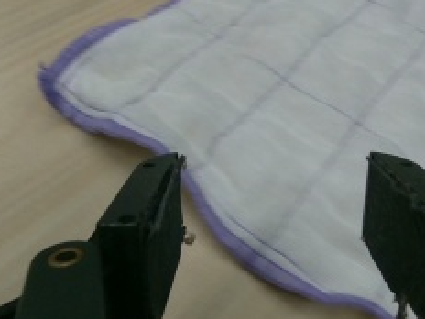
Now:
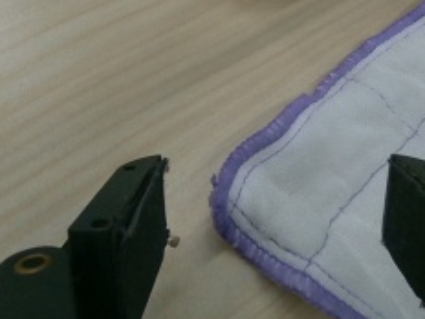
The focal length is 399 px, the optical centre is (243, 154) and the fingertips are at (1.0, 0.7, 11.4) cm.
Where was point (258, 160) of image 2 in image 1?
[84, 59]
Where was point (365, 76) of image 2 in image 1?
[182, 4]
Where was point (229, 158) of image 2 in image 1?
[60, 56]
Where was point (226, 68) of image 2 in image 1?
[74, 10]
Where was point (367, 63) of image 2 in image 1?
out of view
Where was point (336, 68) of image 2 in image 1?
[162, 4]
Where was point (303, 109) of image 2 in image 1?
[123, 24]
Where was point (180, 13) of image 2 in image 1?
out of view
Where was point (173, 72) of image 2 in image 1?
[32, 17]
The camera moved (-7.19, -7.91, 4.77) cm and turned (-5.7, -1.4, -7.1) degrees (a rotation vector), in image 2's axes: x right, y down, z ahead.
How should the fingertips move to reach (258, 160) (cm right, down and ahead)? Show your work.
Match in image 1: (84, 59)
Lens distortion: small
Without the rotation = (84, 59) rotated by (5.7, 1.4, 7.1) degrees = (106, -2)
Disparity in y = -2 - 160 = -162 px
Pixels from centre = -2 - 154 = -156 px
Depth = (focal length * move down - pixels from centre * move ahead) / disparity = (399 * (-7.91) - (-156) * 4.77) / (-162) = (-3156.09 - (-744.12)) / (-162) = -2411.97 / (-162) = 14.9 cm
Right of the camera = (x - centre x) * depth / focal length = (258 - 243) * 14.9 / 399 = 0.6 cm
Down from the camera = (y - centre y) * depth / focal length = (160 - 154) * 14.9 / 399 = 0.2 cm
From the fingertips = (right, down, depth) - fingertips = (0.6, 0.2, 14.9) - (1.0, 0.7, 11.4) = (-0.4, -0.5, 3.5) cm
Would the fingertips close on that exact spot? no
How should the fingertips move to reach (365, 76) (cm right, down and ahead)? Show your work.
Match in image 1: (182, 4)
Lens distortion: small
Without the rotation = (182, 4) rotated by (5.7, 1.4, 7.1) degrees = (212, -49)
Disparity in x = 212 - 365 = -153 px
Pixels from centre = 212 - 243 = -31 px
Depth = (focal length * move right - pixels from centre * move ahead) / disparity = (399 * (-7.19) - (-31) * 4.77) / (-153) = (-2868.81 - (-147.87)) / (-153) = -2720.94 / (-153) = 17.8 cm
Right of the camera = (x - centre x) * depth / focal length = (365 - 243) * 17.8 / 399 = 5.4 cm
Down from the camera = (y - centre y) * depth / focal length = (76 - 154) * 17.8 / 399 = -3.5 cm
From the fingertips = (right, down, depth) - fingertips = (5.4, -3.5, 17.8) - (1.0, 0.7, 11.4) = (4.4, -4.2, 6.4) cm
Would the fingertips close on that exact spot? no
